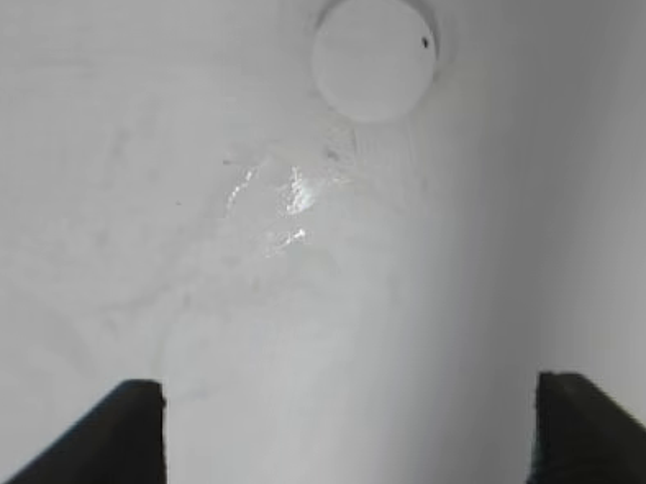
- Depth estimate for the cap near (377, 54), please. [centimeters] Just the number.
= 25.4
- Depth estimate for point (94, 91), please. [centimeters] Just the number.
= 27.0
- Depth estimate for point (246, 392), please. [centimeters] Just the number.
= 29.5
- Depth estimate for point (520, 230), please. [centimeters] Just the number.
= 26.7
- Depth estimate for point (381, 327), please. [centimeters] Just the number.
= 28.2
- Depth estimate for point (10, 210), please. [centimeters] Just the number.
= 28.4
